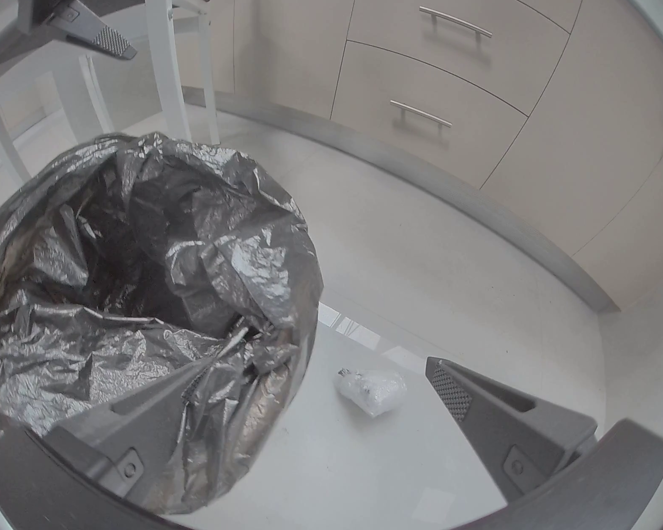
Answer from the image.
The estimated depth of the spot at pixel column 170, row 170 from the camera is 10 centimetres.
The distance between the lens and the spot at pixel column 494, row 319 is 43 centimetres.
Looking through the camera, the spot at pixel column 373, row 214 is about 52 centimetres away.
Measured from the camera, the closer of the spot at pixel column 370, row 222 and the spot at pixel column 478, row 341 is the spot at pixel column 478, row 341.
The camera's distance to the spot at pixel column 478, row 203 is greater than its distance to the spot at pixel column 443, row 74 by 23 centimetres.
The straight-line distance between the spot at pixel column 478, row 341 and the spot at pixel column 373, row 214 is 36 centimetres.
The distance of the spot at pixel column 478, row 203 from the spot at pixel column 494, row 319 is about 35 centimetres.
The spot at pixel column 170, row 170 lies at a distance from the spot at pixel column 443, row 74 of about 55 centimetres.
